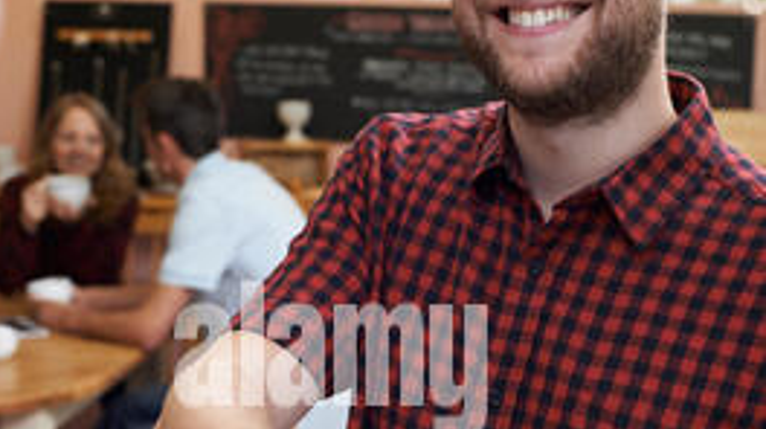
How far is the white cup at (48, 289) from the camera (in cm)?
432.4
